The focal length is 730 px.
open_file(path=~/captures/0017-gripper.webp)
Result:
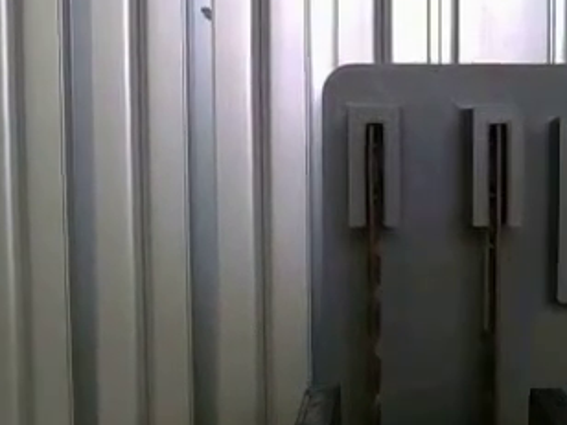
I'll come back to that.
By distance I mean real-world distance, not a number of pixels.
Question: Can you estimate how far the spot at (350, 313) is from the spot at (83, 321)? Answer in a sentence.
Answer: The actual distance between the spot at (83, 321) and the spot at (350, 313) is close to 8.9cm.

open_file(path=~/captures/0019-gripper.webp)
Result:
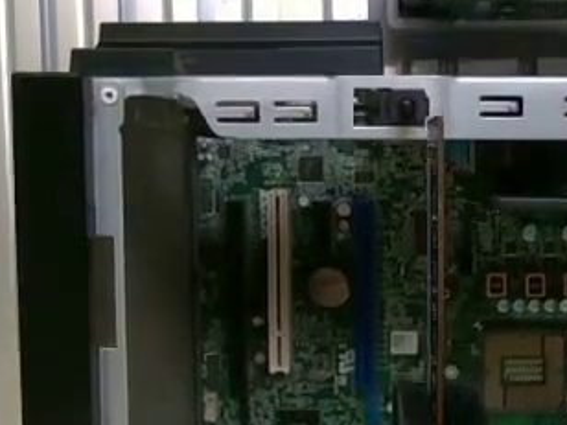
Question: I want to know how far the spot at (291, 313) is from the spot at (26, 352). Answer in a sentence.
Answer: The direct distance between the spot at (291, 313) and the spot at (26, 352) works out to 16.0cm.

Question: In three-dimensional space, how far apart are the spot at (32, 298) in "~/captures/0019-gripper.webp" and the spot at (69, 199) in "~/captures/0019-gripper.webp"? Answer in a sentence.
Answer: The direct distance between the spot at (32, 298) in "~/captures/0019-gripper.webp" and the spot at (69, 199) in "~/captures/0019-gripper.webp" works out to 2.9cm.

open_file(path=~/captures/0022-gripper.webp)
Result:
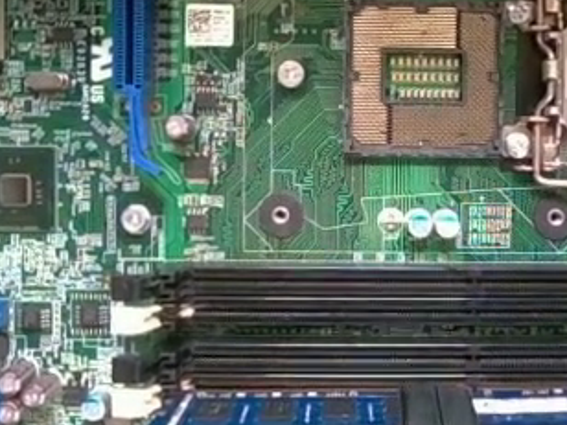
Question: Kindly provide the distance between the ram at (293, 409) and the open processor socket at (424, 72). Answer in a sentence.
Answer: Measured point to point, the ram at (293, 409) and the open processor socket at (424, 72) are 9.4cm apart.

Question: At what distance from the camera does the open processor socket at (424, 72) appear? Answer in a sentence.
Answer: Along the camera's viewing axis, the open processor socket at (424, 72) is 19.2cm out.

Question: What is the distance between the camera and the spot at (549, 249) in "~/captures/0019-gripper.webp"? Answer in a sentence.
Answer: The distance from the camera to the spot at (549, 249) in "~/captures/0019-gripper.webp" is 33.7cm.

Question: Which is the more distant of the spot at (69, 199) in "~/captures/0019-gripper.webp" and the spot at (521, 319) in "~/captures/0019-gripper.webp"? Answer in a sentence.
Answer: Of the spot at (69, 199) in "~/captures/0019-gripper.webp" and the spot at (521, 319) in "~/captures/0019-gripper.webp", the one farther from the camera is the spot at (521, 319) in "~/captures/0019-gripper.webp".

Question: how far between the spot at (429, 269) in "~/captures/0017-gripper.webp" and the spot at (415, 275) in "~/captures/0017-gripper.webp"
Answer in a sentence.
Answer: From the spot at (429, 269) in "~/captures/0017-gripper.webp" to the spot at (415, 275) in "~/captures/0017-gripper.webp" it is 0.5cm.

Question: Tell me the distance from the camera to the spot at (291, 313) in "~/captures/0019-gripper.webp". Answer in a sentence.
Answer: The camera depth at the spot at (291, 313) in "~/captures/0019-gripper.webp" is 35.1cm.

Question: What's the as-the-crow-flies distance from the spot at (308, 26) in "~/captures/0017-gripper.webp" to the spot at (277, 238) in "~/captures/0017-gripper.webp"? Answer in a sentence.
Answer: As the crow flies, the spot at (308, 26) in "~/captures/0017-gripper.webp" to the spot at (277, 238) in "~/captures/0017-gripper.webp" is 7.0cm.

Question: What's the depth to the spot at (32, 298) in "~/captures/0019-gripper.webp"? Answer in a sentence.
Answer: Relative to the camera, the spot at (32, 298) in "~/captures/0019-gripper.webp" sits at a depth of 20.7cm.

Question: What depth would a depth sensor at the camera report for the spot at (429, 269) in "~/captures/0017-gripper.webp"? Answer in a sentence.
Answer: The photo places the spot at (429, 269) in "~/captures/0017-gripper.webp" at a depth of 23.0cm.

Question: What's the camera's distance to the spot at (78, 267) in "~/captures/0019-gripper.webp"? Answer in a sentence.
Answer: Measured from the camera, the spot at (78, 267) in "~/captures/0019-gripper.webp" is 20.5cm away.

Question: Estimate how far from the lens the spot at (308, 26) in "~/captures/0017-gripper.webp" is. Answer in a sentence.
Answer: The distance from the camera to the spot at (308, 26) in "~/captures/0017-gripper.webp" comes out to 23.5cm.

